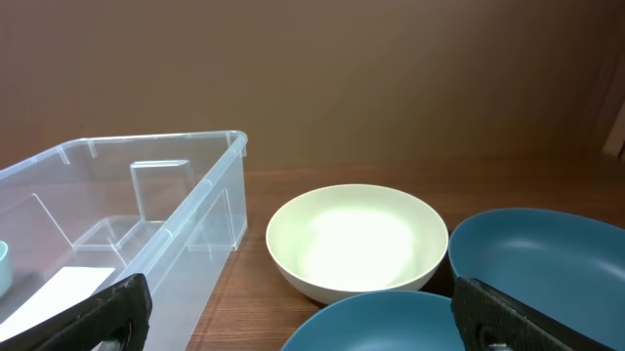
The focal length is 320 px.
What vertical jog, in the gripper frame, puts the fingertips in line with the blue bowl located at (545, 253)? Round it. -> 0.16 meters down.
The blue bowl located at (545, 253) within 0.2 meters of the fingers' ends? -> No.
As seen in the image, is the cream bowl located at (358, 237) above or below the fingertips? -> Above.
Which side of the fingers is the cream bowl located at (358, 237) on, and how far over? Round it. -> 0.06 meters to the right.
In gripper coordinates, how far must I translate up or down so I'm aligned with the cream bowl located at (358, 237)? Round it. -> 0.18 meters down.
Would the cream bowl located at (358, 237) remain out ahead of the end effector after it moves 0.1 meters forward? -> Yes.
